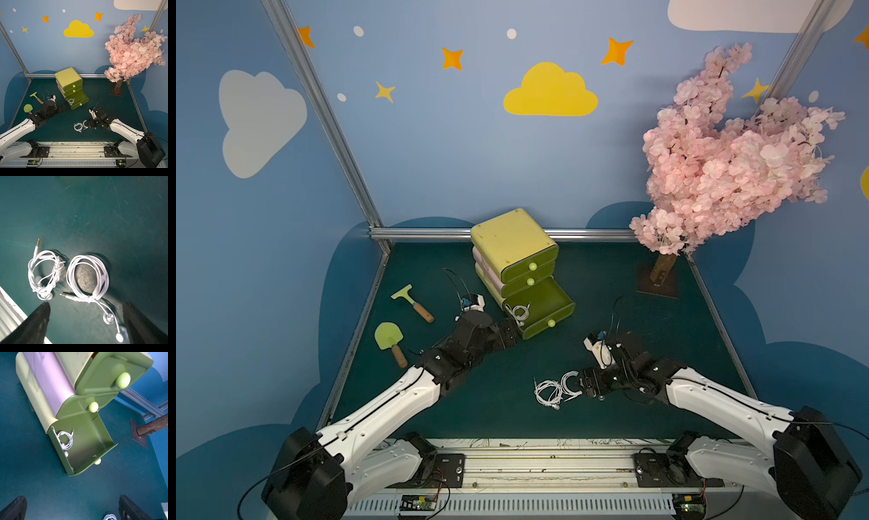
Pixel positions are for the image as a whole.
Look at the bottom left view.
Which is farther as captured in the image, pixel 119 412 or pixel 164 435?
pixel 164 435

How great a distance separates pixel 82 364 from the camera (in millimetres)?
114

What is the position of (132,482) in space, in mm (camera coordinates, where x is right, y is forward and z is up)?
(189, 392, -175)

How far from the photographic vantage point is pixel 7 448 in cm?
19.2

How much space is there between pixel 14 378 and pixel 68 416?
8.42 inches

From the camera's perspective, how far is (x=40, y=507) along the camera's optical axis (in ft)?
0.62

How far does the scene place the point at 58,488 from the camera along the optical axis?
0.737 feet

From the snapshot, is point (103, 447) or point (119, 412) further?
point (119, 412)

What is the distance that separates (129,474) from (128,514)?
0.37m

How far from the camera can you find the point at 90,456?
12.33 inches

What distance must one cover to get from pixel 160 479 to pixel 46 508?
587 millimetres

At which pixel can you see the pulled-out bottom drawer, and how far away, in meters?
(89,439), 0.335 meters

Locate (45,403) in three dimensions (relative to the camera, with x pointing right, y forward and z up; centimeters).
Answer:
(-8.9, 20.7, 6.8)

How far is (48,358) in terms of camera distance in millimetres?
156

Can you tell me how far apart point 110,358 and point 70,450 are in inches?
8.44

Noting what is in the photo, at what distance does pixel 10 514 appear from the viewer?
5.9 centimetres

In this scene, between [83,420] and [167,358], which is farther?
[167,358]

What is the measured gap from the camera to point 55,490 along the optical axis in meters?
0.22
